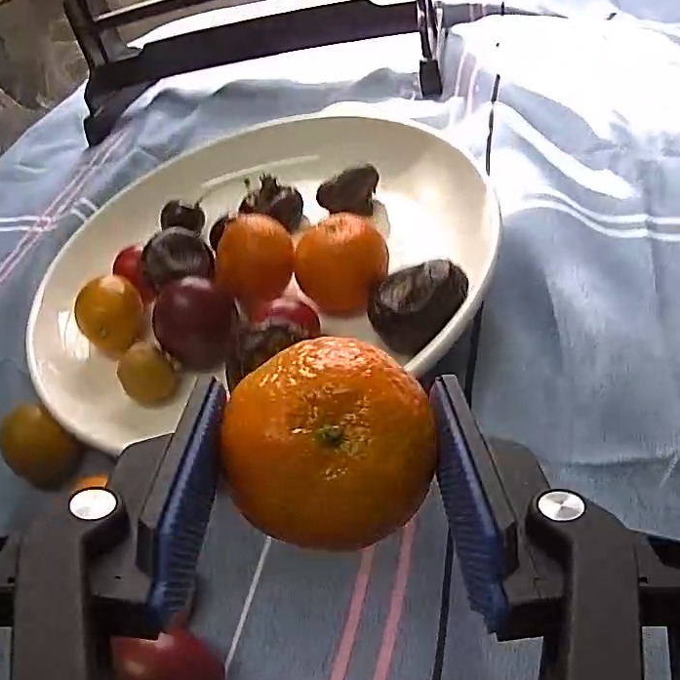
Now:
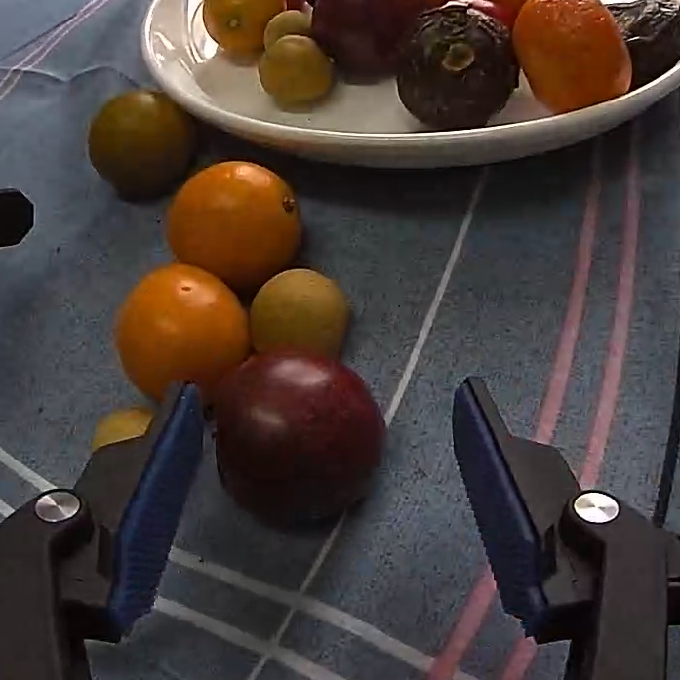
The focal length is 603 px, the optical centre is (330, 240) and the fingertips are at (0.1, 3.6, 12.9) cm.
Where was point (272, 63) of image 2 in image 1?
[127, 372]
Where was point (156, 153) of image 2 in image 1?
[47, 460]
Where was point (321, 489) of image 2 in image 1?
out of view
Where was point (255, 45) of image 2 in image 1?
[119, 344]
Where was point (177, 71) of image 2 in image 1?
[54, 388]
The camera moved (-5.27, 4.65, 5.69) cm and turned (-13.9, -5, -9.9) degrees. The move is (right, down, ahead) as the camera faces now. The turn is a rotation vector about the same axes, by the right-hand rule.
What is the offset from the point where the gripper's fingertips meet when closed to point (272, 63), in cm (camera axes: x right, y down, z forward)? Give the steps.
Match in image 1: (127, 372)
Lens distortion: too large to triangulate
Estimated depth ≈ 21.9 cm
Right of the camera ≈ -2.2 cm
Down from the camera ≈ -6.6 cm
Offset = (right, down, depth) - fingertips = (-2.2, -6.6, 21.9) - (0.1, 3.6, 12.9) = (-2.3, -10.2, 9.0) cm
Would the fingertips close on that exact spot? no
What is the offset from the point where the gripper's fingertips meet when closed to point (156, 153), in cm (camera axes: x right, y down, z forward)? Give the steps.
Match in image 1: (47, 460)
Lens distortion: too large to triangulate
Estimated depth ≈ 20.8 cm
Right of the camera ≈ -6.2 cm
Down from the camera ≈ -3.1 cm
Offset = (right, down, depth) - fingertips = (-6.2, -3.1, 20.8) - (0.1, 3.6, 12.9) = (-6.3, -6.7, 7.9) cm
Would the fingertips close on that exact spot? no
